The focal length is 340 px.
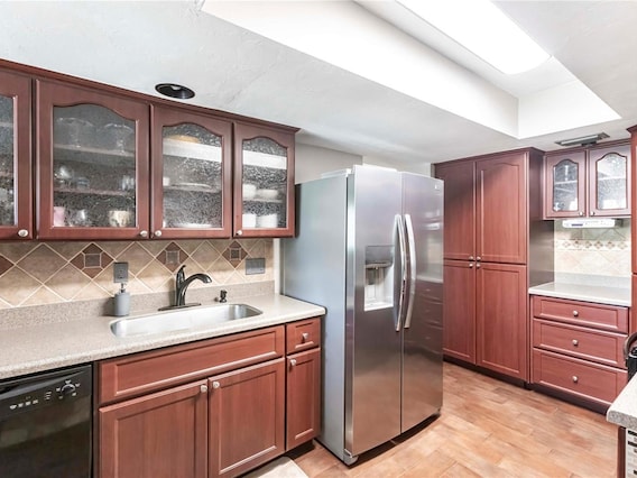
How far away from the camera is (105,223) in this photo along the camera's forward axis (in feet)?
5.71

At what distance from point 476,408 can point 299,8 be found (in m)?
2.90

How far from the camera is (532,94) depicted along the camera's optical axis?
99.5 inches

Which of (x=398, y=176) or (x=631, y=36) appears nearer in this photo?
(x=631, y=36)

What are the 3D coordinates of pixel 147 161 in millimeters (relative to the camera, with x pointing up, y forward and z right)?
(420, 1839, -920)

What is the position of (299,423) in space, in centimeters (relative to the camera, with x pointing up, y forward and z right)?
(-113, 208, -11)

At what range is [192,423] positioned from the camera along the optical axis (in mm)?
1672

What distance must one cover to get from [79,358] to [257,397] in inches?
35.5

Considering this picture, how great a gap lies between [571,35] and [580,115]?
1341mm

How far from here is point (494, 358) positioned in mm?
3154

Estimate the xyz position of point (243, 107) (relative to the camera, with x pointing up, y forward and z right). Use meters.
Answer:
(0.77, 1.99, -0.44)

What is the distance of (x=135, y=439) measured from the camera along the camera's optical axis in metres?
1.52

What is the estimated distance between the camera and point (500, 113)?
245 centimetres

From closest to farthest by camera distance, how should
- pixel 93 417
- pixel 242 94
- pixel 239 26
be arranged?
pixel 239 26 < pixel 93 417 < pixel 242 94

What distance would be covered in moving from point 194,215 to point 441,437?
85.9 inches

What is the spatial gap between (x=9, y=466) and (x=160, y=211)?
47.2 inches

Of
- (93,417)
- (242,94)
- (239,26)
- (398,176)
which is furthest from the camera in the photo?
(398,176)

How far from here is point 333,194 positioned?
2134 millimetres

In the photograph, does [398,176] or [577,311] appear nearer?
[398,176]

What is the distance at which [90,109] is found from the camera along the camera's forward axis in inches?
66.3

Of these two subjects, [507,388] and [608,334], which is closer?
[608,334]

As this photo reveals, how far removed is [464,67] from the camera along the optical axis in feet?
7.00

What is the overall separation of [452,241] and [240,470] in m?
2.73
